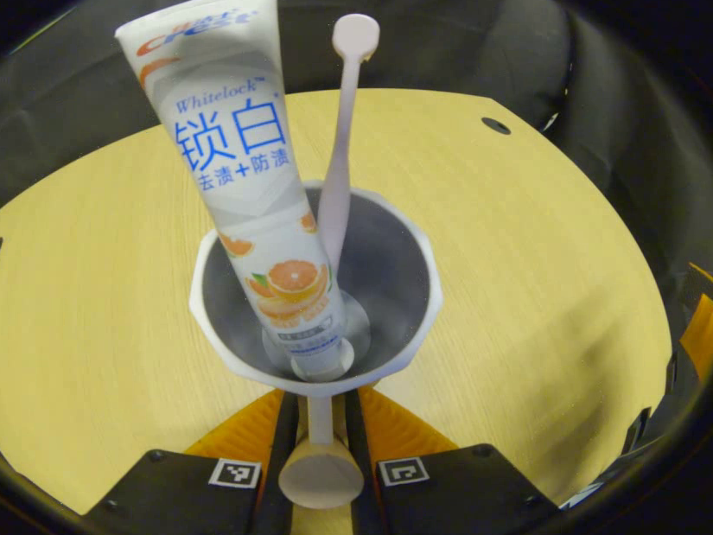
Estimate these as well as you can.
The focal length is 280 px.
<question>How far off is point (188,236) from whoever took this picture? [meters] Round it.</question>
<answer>0.19m</answer>
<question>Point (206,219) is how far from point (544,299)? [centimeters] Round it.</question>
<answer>30cm</answer>
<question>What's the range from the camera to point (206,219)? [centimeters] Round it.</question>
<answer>20cm</answer>
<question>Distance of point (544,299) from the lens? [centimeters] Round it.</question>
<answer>21cm</answer>
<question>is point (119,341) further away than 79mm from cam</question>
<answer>yep</answer>
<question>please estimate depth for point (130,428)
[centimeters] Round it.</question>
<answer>12cm</answer>
